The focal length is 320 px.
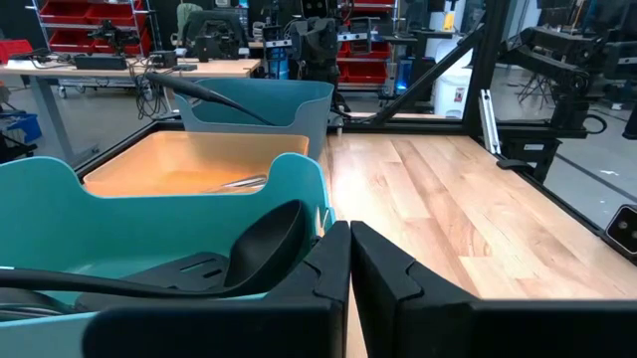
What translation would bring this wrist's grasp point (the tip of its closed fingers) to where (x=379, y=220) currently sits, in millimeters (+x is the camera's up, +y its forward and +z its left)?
(-33, 329, -69)

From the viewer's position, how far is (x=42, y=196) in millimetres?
282

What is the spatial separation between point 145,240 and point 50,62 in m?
2.586

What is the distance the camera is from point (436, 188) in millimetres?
525

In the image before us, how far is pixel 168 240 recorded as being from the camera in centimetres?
33.0

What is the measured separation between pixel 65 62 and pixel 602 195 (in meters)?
3.965

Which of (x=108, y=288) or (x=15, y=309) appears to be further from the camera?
(x=108, y=288)

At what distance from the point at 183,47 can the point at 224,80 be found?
9.165 ft

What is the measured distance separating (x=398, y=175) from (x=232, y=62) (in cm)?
229.8

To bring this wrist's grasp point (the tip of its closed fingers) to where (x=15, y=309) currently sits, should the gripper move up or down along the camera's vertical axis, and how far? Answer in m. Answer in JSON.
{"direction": "down", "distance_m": 0.047}

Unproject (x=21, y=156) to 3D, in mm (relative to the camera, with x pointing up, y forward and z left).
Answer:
(215, 2681, 2522)

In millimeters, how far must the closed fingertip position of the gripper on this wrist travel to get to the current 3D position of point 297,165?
200

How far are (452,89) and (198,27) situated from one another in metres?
2.692

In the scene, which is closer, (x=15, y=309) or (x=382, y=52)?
(x=15, y=309)

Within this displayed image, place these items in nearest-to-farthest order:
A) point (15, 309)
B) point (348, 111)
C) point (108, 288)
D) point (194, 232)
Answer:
point (15, 309), point (108, 288), point (194, 232), point (348, 111)

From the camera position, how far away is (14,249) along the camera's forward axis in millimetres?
264

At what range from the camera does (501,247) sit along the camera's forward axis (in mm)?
390

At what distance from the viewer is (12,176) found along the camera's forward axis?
26.0 centimetres

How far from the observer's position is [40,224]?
0.930ft

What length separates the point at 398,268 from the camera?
70 millimetres

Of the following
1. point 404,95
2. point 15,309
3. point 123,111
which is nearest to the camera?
point 15,309

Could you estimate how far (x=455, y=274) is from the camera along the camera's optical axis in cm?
34.5

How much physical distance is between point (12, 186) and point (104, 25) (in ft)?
9.293

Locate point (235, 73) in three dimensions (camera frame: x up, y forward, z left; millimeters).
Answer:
(686, 2018, 539)

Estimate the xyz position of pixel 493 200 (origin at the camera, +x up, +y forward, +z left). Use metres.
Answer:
(-0.028, 0.494, -0.265)

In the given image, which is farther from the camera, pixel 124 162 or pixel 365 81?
pixel 365 81

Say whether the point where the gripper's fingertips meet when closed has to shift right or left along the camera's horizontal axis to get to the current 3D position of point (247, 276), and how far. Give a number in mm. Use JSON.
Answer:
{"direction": "left", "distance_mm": 69}
